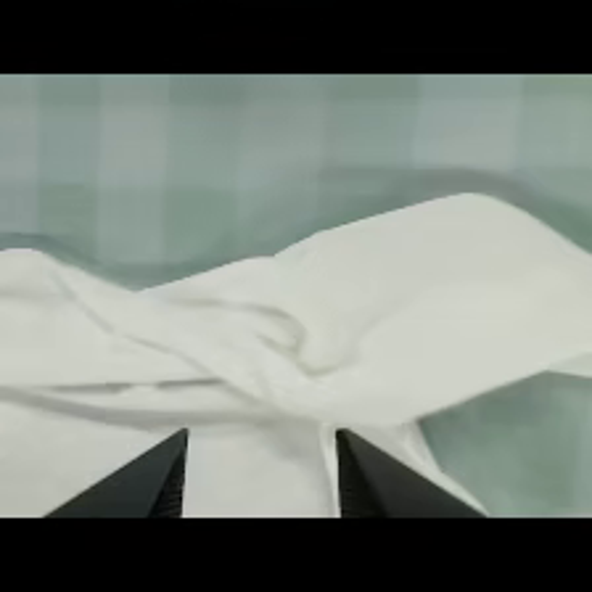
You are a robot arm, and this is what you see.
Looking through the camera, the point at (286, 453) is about 295 mm away.
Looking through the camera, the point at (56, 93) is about 318 mm away.
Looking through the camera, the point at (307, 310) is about 279 mm away.
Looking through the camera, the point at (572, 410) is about 247 mm away.
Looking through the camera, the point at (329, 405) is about 281 mm away.
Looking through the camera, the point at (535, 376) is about 250 mm away.
